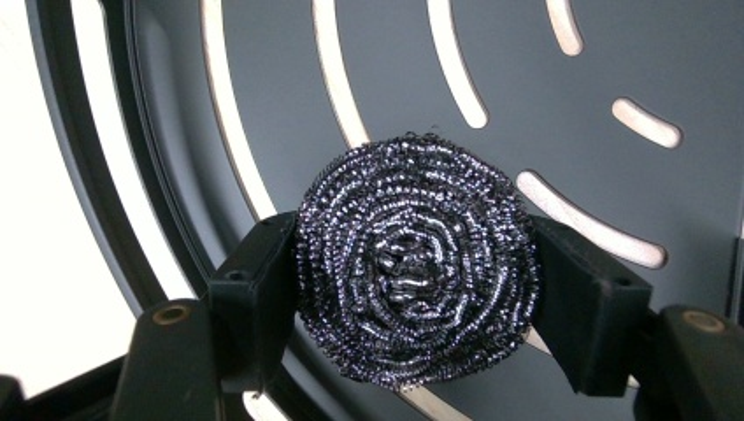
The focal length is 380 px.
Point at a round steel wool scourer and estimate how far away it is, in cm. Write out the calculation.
Position in the image: (420, 271)
Opposite edges: (391, 140), (437, 382)
Size in the image = √((437 − 391)² + (382 − 140)²) = 246 px
Actual size ≈ 5.4 cm
Depth = focal length × actual size / size in the image = 380 × 5.4 / 246 = 8.3 cm
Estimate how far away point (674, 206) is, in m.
0.129
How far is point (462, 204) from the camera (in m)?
0.079
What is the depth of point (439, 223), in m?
0.079
